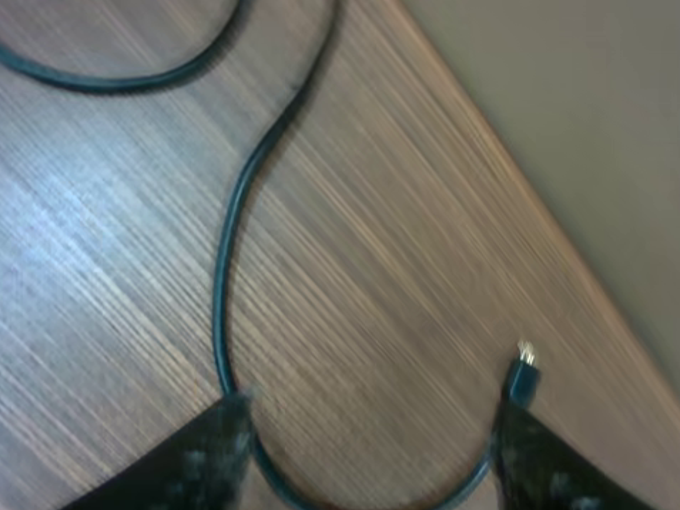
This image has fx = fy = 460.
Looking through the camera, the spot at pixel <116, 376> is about 17.8 cm away.
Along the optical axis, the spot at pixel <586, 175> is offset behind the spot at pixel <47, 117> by 3.3 cm.
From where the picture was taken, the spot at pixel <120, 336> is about 18.0 cm away.
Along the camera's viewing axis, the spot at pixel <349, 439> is 19.7 cm out.
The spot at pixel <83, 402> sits 17.3 cm from the camera.
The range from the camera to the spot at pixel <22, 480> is 16.5 cm.
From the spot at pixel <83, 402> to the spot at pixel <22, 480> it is 2.9 cm.
